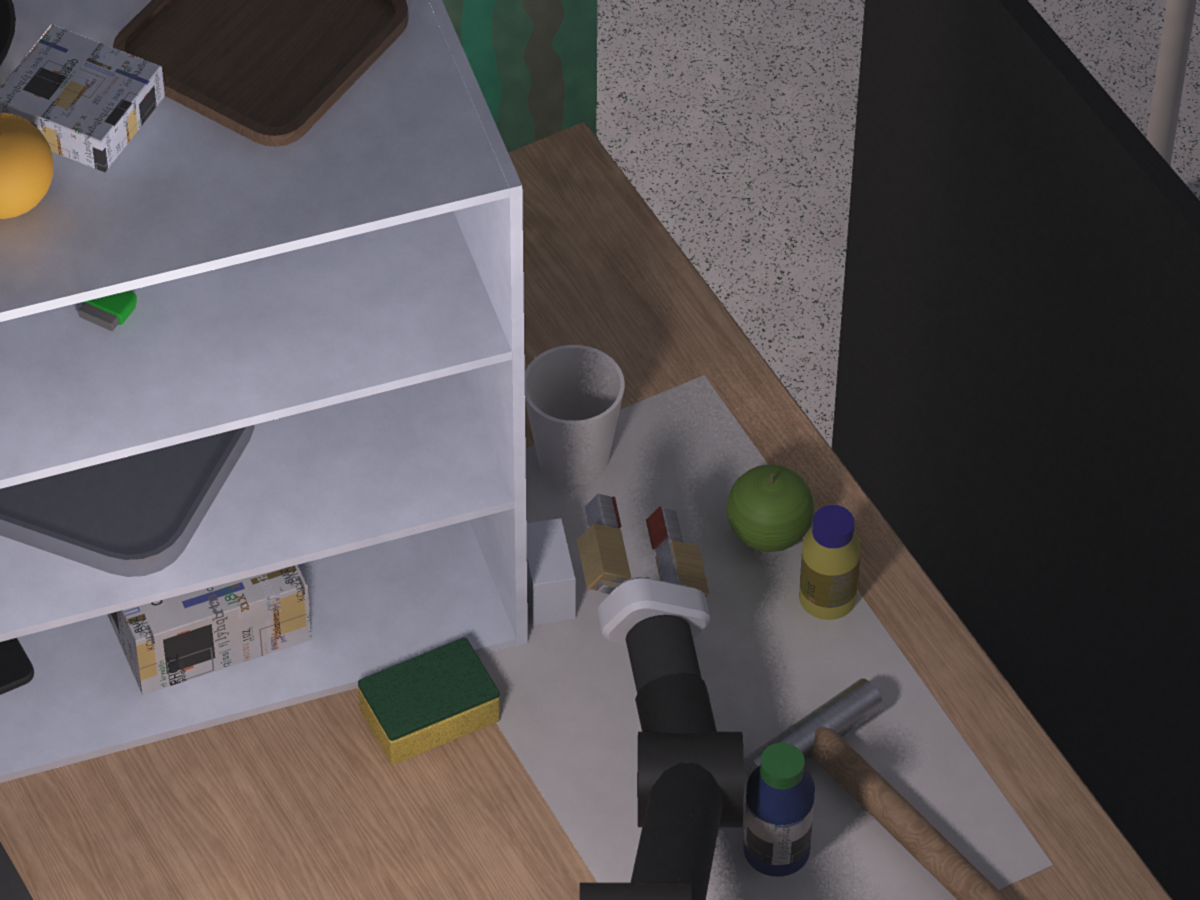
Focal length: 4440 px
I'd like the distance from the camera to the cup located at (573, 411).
around 11.0 feet
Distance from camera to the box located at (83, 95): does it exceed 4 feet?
yes
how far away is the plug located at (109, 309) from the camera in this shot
around 9.8 feet
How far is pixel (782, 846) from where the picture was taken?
around 10.1 feet
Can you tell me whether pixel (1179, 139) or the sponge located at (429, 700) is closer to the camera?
the sponge located at (429, 700)
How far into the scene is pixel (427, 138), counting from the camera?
around 9.4 feet
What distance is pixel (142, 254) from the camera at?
around 9.2 feet
